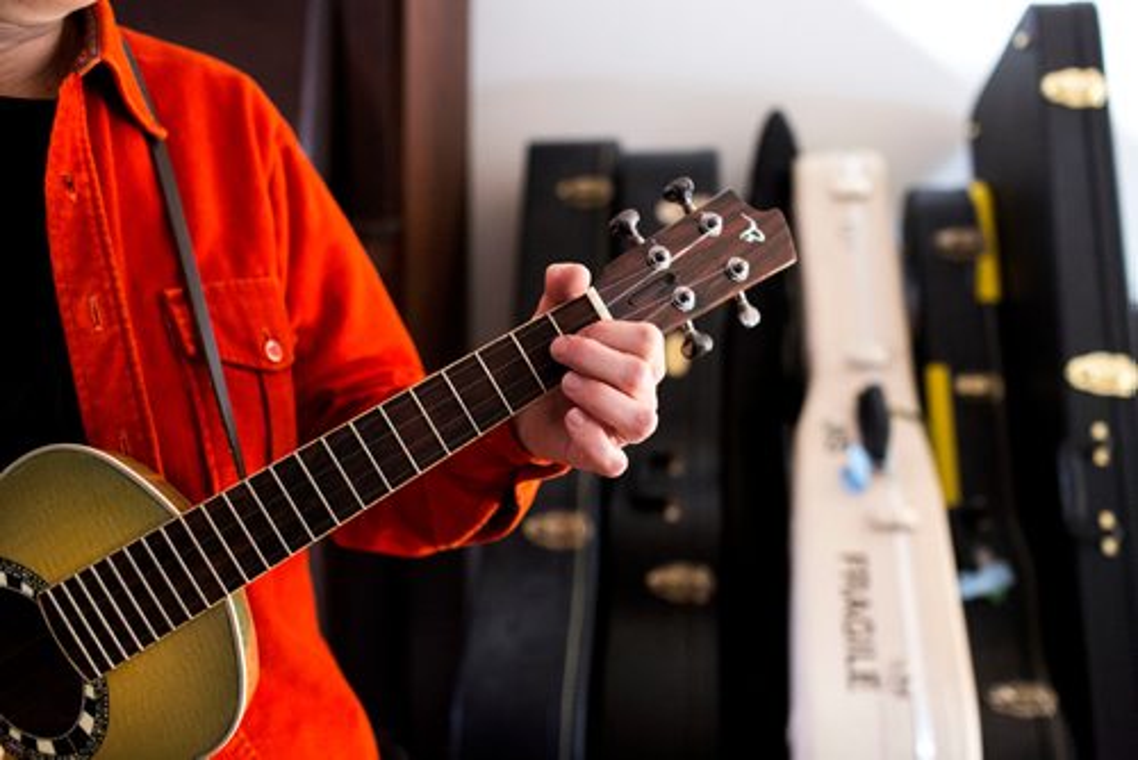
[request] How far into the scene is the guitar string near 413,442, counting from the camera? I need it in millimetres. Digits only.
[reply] 954
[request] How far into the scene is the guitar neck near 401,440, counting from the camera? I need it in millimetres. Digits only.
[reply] 955
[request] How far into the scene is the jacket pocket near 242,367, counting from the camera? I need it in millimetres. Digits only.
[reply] 1040
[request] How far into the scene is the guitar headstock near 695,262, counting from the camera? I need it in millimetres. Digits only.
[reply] 948
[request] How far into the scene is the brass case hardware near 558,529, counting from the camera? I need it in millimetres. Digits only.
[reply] 1594
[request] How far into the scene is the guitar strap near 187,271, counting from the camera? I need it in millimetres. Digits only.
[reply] 1018
